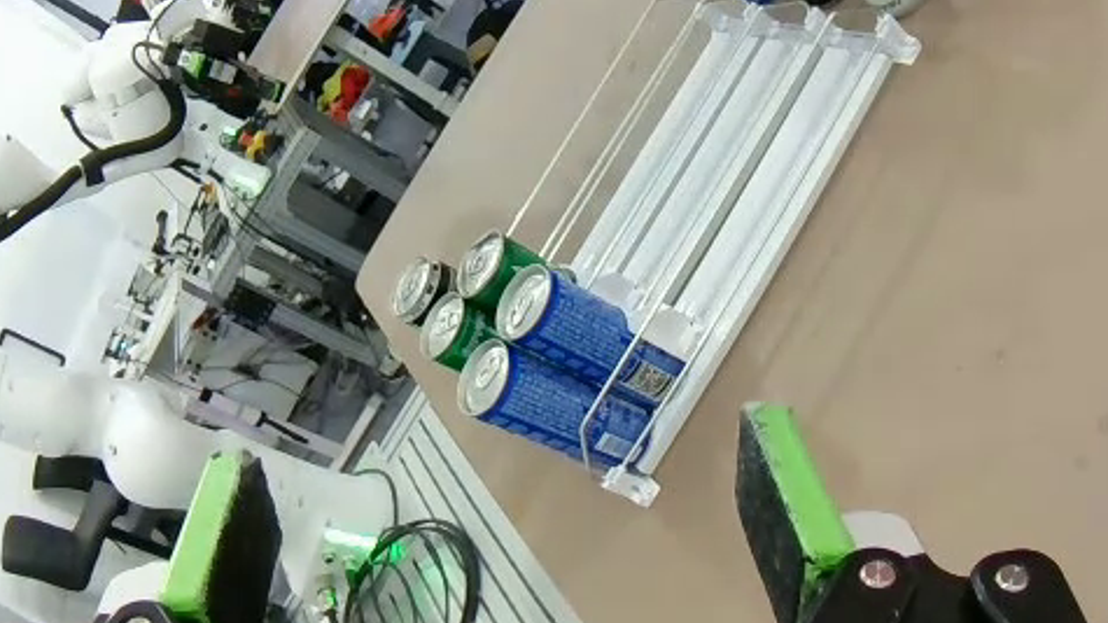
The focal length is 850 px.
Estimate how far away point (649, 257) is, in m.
0.68
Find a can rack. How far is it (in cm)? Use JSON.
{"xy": [738, 138], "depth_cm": 66.5}
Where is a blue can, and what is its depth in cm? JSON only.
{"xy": [551, 318], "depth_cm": 51.6}
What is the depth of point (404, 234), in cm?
110.7
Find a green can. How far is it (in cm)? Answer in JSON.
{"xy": [458, 330], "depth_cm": 58.2}
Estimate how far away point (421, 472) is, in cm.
106.7
